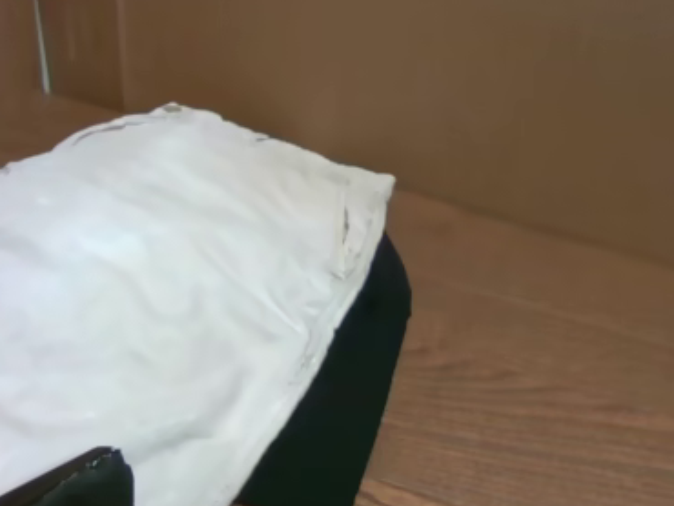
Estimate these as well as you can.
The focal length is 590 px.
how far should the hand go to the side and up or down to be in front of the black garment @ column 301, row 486 5.7 cm to the left and 14.5 cm down
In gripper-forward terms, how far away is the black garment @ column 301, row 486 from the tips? about 13.9 cm
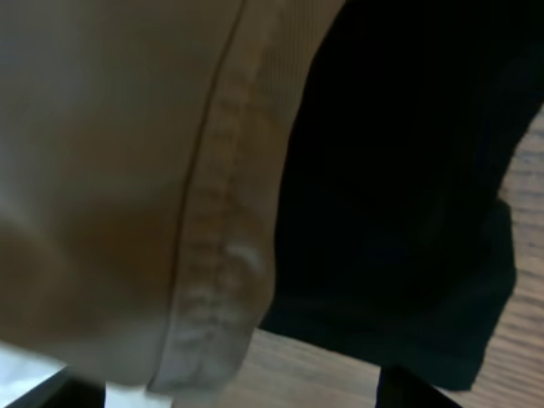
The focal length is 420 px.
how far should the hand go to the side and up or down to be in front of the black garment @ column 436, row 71 5.1 cm to the right and 6.2 cm up
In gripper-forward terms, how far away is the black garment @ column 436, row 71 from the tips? about 4.6 cm
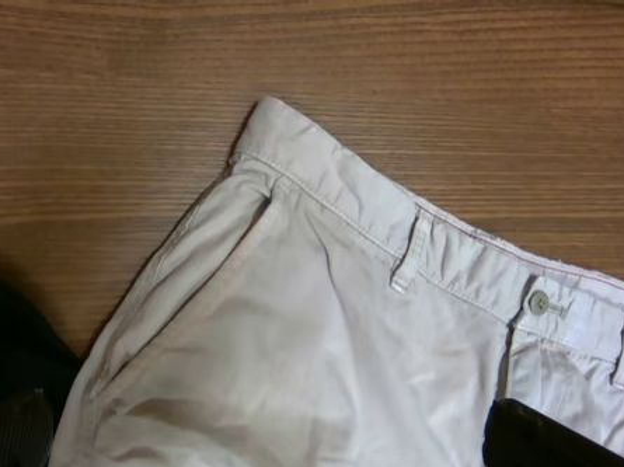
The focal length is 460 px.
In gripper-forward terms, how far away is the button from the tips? about 20.6 cm
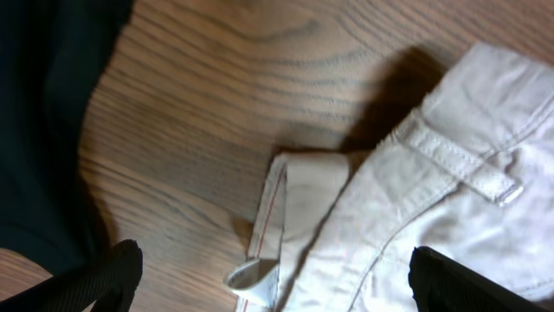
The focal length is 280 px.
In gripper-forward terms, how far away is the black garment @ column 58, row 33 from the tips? about 6.9 cm
